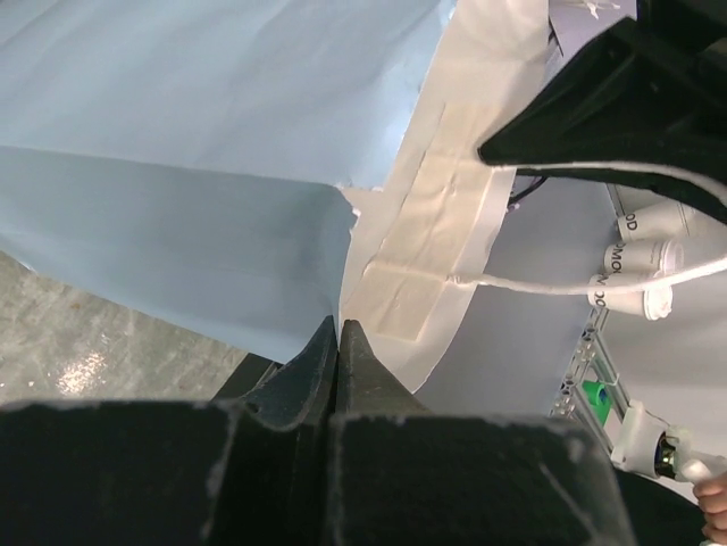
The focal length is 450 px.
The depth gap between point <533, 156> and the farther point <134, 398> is 13.0 cm.
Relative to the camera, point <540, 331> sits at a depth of 73.9 cm.
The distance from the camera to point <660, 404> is 103.8 cm.
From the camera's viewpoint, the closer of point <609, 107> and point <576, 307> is point <609, 107>.
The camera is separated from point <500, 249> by 64.4 cm.
